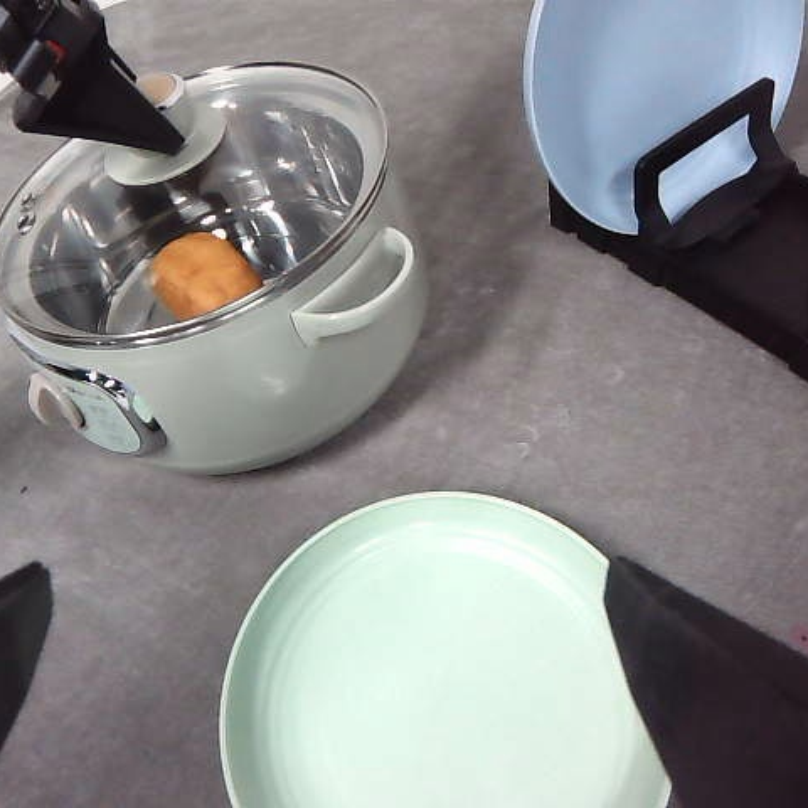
How wide is the steamer at (233, 396), so I know how far to open the claw? Answer in cm. No need to be exact. Spell it out.
Answer:
twenty-two centimetres
Work out which of the steamer at (233, 396) and the black dish rack at (753, 278) is closer to the camera.
Answer:
the steamer
How far off is the green plate at (441, 665) from whoever took this picture? Answer in cm. No need to be exact. Spell it out.
Answer:
thirty-six centimetres
dist the steamer at (233, 396) to the green plate at (441, 665)? Answer in cm. No need to be exact. Spell it out.
Answer:
seventeen centimetres
